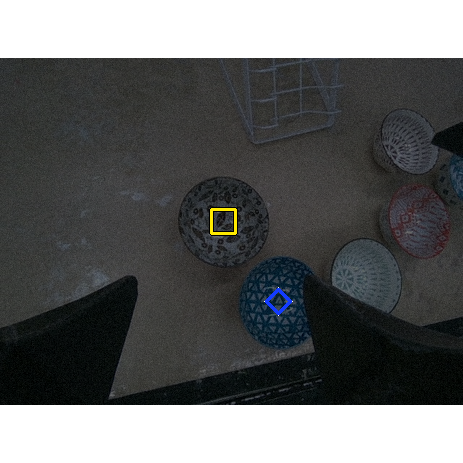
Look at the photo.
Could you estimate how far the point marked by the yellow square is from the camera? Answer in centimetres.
40.7cm.

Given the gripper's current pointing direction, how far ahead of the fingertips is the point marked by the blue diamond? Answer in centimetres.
11.9cm.

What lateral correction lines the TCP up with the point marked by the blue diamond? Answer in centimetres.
Right by 7.2cm.

